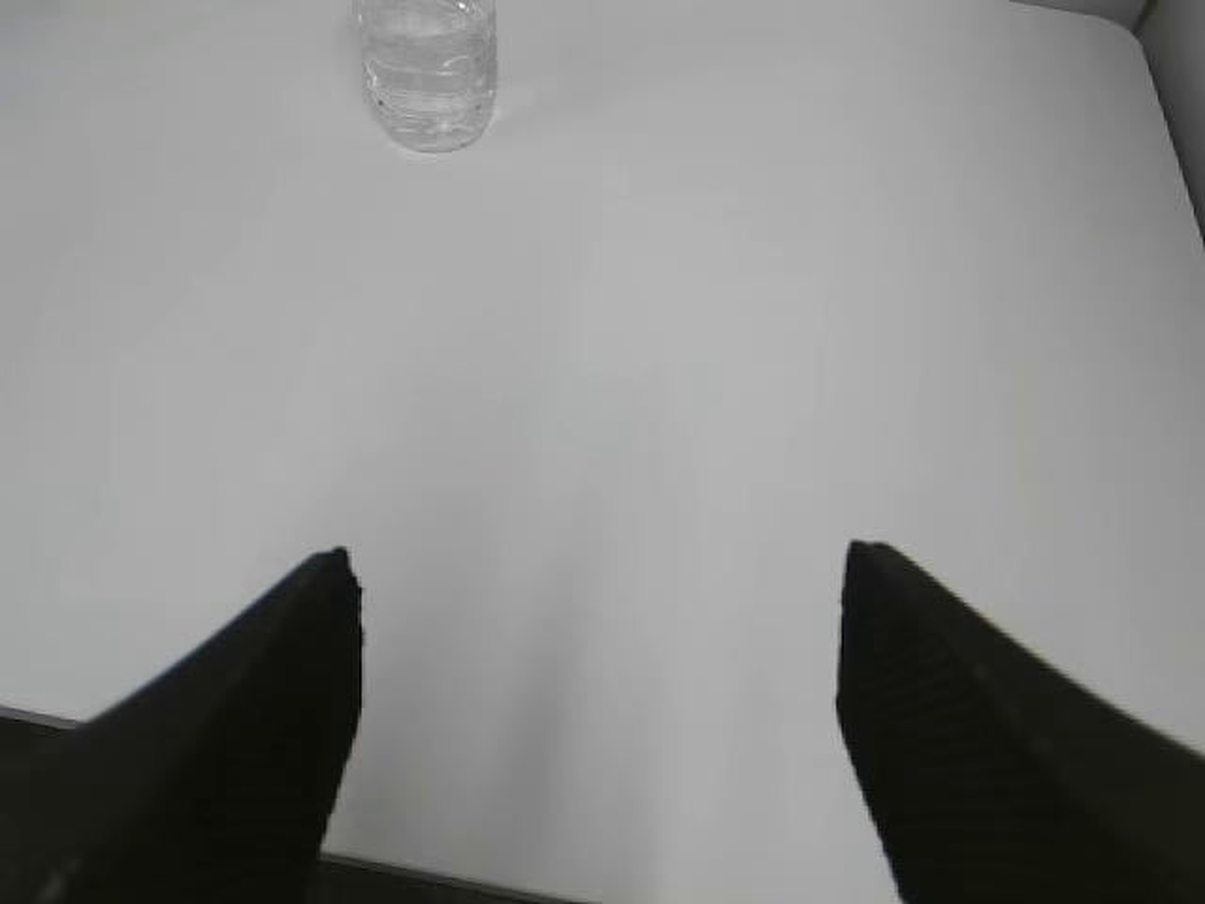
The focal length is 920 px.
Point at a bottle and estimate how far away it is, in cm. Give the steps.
Location: (428, 48)
Edge pixels: (364, 76), (496, 76)
Size in pixels = 496 - 364 = 132 px
Actual size ≈ 6.5 cm
Distance from the camera = focal length × actual size / size in pixels = 920 × 6.5 / 132 = 45.3 cm
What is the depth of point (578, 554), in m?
0.36
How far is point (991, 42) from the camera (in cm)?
59.4
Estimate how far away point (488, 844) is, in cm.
30.0
